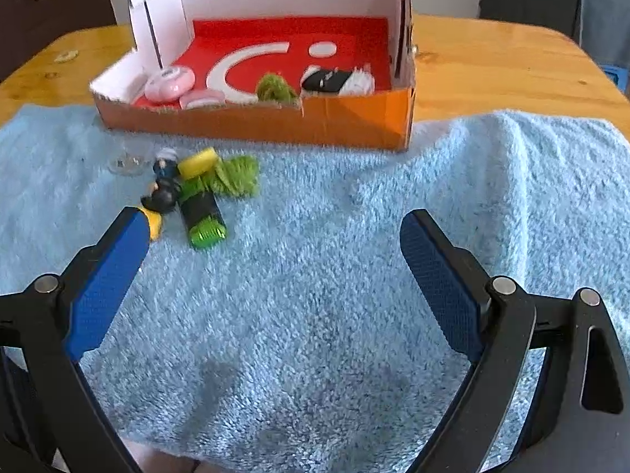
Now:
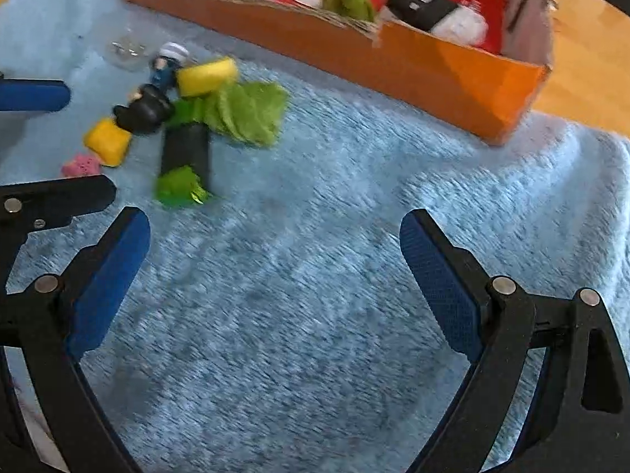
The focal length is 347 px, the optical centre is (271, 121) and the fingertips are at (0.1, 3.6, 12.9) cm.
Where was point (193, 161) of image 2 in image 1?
[211, 212]
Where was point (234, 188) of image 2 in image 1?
[241, 225]
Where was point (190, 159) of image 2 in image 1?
[208, 212]
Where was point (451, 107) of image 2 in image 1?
[364, 137]
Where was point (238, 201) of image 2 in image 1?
[247, 230]
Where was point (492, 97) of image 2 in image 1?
[384, 121]
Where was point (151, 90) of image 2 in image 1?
[164, 180]
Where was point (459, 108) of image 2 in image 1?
[370, 136]
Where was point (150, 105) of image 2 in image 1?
[168, 190]
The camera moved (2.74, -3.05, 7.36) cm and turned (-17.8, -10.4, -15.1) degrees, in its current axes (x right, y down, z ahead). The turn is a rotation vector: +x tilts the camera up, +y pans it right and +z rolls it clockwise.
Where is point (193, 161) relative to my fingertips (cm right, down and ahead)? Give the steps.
Match in image 1: (211, 212)
Lens distortion: small
With the camera's turn undone = (211, 212) rotated by (17.8, 10.4, 15.1) degrees = (268, 93)
Disparity in x = 268 - 193 = 75 px
Pixels from centre = 268 - 271 = -3 px
Depth = (focal length * move right - pixels from centre * move ahead) / disparity = (347 * 2.74 - (-3) * 7.36) / 75 = (950.78 - (-22.08)) / 75 = 972.86 / 75 = 13.0 cm
Right of the camera = (x - centre x) * depth / focal length = (193 - 271) * 13.0 / 347 = -2.9 cm
Down from the camera = (y - centre y) * depth / focal length = (161 - 121) * 13.0 / 347 = 1.5 cm
Offset = (right, down, depth) - fingertips = (-2.9, 1.5, 13.0) - (0.1, 3.6, 12.9) = (-3.0, -2.1, 0.1) cm
Between the fingers? no
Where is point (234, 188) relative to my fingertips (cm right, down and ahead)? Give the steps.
Match in image 1: (241, 225)
Lens distortion: small
With the camera's turn undone = (241, 225) rotated by (17.8, 10.4, 15.1) degrees = (293, 112)
Disparity in y = 112 - 188 = -76 px
Pixels from centre = 112 - 121 = -9 px
Depth = (focal length * move down - pixels from centre * move ahead) / disparity = (347 * (-3.05) - (-9) * 7.36) / (-76) = (-1058.35 - (-66.24)) / (-76) = -992.11 / (-76) = 13.1 cm
Right of the camera = (x - centre x) * depth / focal length = (234 - 271) * 13.1 / 347 = -1.4 cm
Down from the camera = (y - centre y) * depth / focal length = (188 - 121) * 13.1 / 347 = 2.5 cm
Offset = (right, down, depth) - fingertips = (-1.4, 2.5, 13.1) - (0.1, 3.6, 12.9) = (-1.5, -1.1, 0.2) cm
Between the fingers? yes
